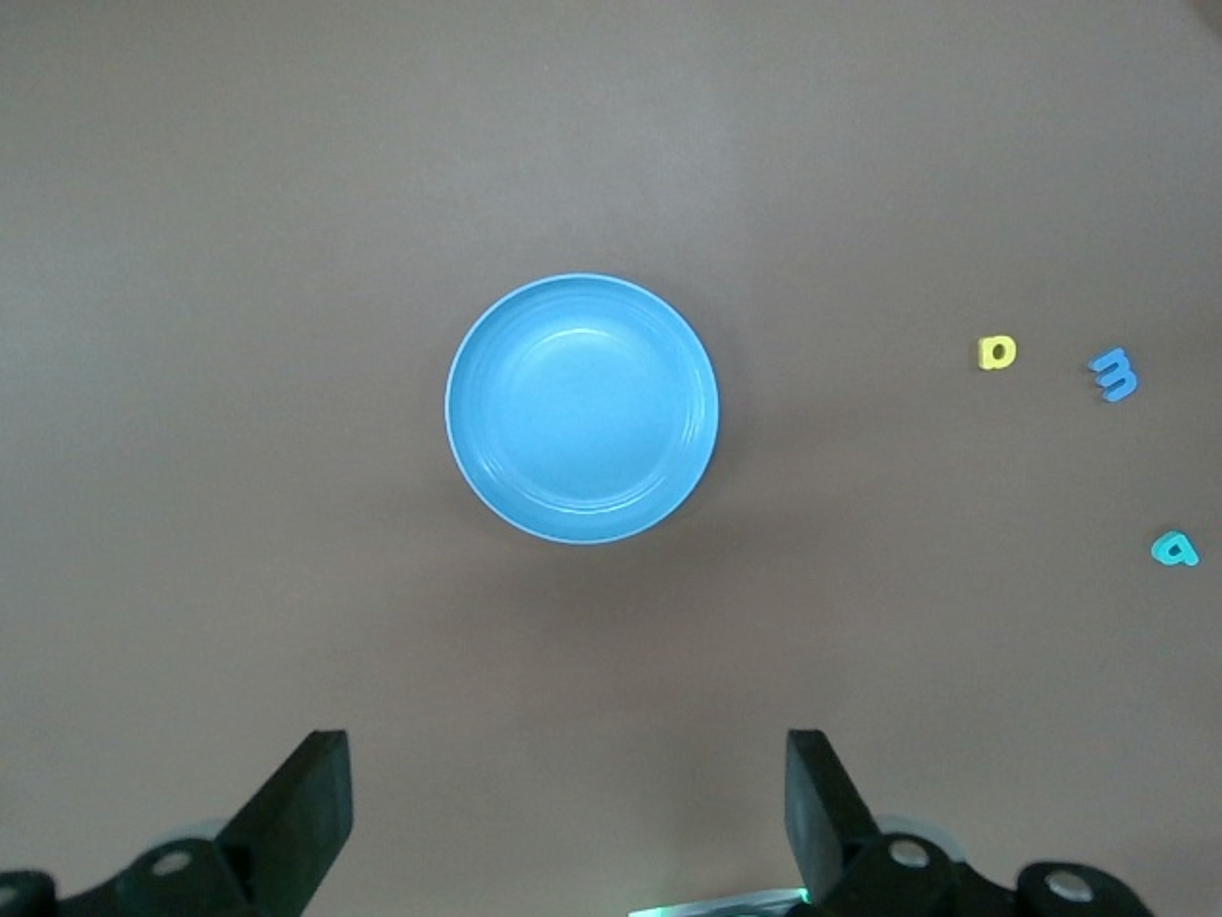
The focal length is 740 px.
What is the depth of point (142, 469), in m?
0.566
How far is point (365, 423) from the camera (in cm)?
55.8
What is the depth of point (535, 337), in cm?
53.7
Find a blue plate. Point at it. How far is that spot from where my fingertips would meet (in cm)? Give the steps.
Where the fingertips would meet: at (570, 746), depth ≈ 16.4 cm
Blue plate: at (583, 386), depth ≈ 54.6 cm
Ahead = object depth − fingertip depth = 54.6 − 16.4 = 38.2 cm
Right of the fingertips ≈ -1.5 cm
Down from the fingertips ≈ -12.1 cm
Straight-line distance = √(ahead² + right² + down²) = √(38.2² + (-1.5)² + (-12.1)²) = 40.1 cm
